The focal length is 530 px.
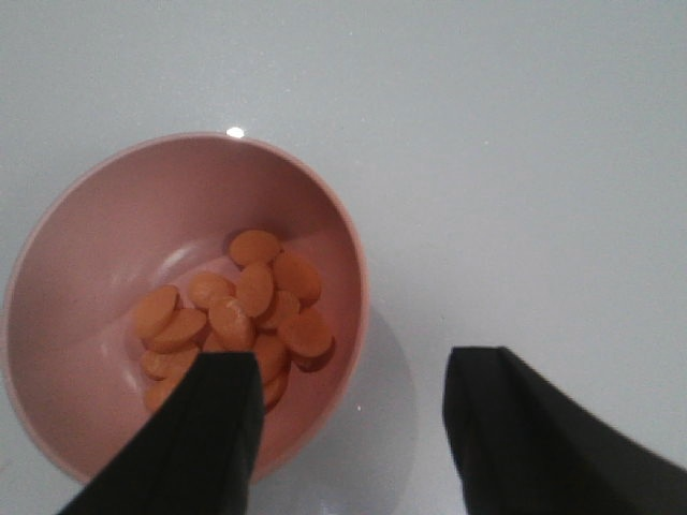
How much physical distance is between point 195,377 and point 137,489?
2.9 cm

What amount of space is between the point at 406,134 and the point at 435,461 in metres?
0.162

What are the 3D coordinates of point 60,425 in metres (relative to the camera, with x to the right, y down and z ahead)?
(-0.102, 0.066, 0.195)

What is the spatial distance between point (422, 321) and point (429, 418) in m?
0.043

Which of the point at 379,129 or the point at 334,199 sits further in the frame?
the point at 379,129

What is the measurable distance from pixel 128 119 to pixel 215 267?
0.104m

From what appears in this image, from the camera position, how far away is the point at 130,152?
0.735 ft

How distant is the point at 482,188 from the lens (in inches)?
10.67

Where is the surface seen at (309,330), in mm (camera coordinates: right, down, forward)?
(-13, 37, 228)

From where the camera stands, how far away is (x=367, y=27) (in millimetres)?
307

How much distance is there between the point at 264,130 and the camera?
0.287 m

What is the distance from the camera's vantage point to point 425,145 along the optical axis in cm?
28.0

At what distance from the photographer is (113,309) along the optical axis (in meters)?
0.242

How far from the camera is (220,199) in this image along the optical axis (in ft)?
0.807

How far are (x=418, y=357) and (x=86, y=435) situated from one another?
0.140m

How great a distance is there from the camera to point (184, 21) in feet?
1.030

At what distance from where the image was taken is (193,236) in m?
0.253

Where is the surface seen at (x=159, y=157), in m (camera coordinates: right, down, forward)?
(-0.078, -0.038, 0.229)

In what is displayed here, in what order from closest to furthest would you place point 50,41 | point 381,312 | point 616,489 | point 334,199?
point 616,489 < point 334,199 < point 381,312 < point 50,41

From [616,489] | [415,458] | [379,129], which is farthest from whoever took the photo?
[379,129]

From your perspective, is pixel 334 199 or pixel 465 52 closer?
pixel 334 199

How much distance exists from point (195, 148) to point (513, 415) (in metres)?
0.183

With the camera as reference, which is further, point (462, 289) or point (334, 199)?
point (462, 289)
